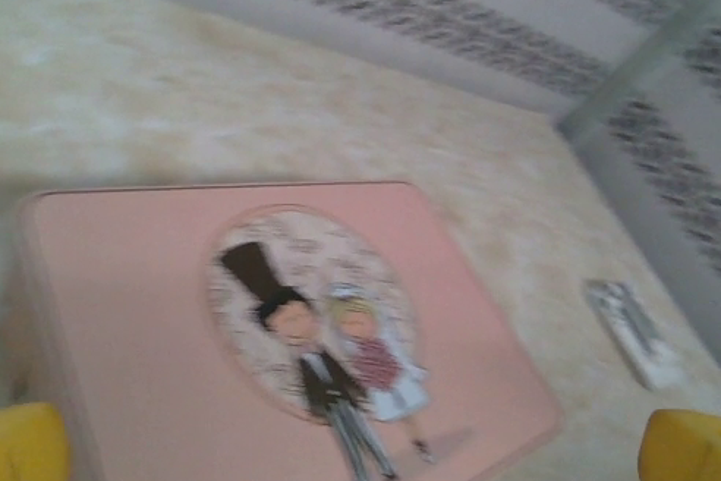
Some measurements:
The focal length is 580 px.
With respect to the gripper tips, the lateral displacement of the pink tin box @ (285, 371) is 2.8 centimetres left.
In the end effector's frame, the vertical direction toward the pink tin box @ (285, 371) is down.
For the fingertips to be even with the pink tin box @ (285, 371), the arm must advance 12.0 centimetres.
